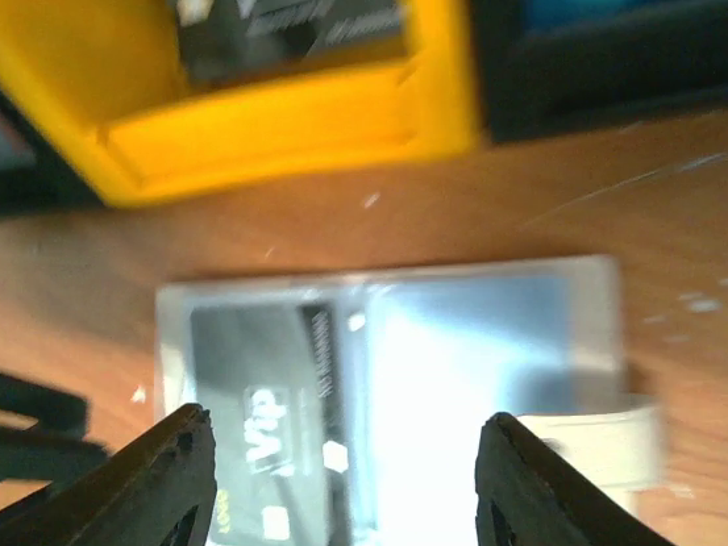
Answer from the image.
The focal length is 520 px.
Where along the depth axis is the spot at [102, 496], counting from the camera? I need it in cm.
It's about 6.0 centimetres away.
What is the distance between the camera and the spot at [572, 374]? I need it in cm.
Around 15.7 centimetres.
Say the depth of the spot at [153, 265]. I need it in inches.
8.0 inches or so.
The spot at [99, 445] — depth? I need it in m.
0.140 metres.
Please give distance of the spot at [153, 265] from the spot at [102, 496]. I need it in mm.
The distance is about 155 millimetres.
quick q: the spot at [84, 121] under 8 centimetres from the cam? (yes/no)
no
